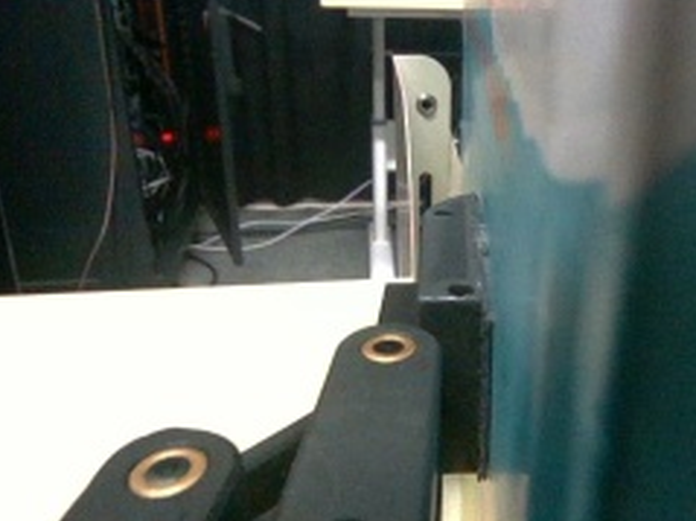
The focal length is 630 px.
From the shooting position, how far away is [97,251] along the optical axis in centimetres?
144.4

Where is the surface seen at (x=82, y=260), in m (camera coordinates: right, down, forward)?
(-0.553, -0.003, 1.447)

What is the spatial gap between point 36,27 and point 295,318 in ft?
3.637

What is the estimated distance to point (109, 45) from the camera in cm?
126.2

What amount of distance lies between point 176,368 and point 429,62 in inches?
8.55

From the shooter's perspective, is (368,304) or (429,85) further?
(368,304)

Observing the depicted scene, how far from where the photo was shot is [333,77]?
1956mm

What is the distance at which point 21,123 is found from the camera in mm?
1339

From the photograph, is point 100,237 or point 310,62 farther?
point 310,62

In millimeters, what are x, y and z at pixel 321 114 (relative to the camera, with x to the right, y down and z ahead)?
(-77, -458, 2007)

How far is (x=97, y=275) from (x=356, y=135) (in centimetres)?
90.0

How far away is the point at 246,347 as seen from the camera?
386mm

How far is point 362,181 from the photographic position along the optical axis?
209.2 cm

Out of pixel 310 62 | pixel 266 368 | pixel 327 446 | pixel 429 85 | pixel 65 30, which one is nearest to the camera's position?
pixel 327 446

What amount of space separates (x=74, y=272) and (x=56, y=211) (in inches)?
5.43

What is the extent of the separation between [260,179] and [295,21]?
20.03 inches

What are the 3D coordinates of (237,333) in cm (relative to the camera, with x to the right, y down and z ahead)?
(-6.5, 4.3, 40.0)

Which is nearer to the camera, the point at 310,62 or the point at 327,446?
the point at 327,446

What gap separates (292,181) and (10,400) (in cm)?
177.8

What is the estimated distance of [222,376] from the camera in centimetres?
36.0

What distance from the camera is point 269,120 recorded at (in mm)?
2022

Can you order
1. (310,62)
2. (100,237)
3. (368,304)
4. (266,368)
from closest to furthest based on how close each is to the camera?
(266,368) → (368,304) → (100,237) → (310,62)

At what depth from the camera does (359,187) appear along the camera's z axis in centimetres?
210.1
